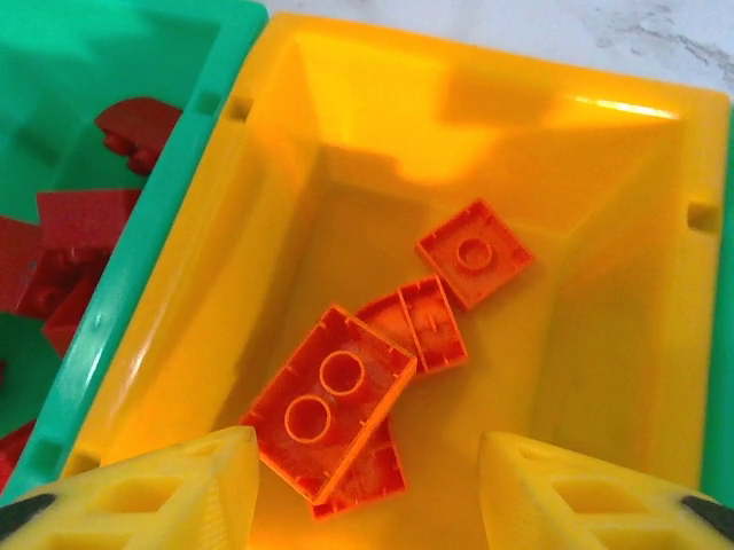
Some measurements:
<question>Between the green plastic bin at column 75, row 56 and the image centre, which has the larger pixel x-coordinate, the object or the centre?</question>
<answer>the centre</answer>
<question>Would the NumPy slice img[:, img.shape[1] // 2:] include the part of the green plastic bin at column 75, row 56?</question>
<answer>no</answer>
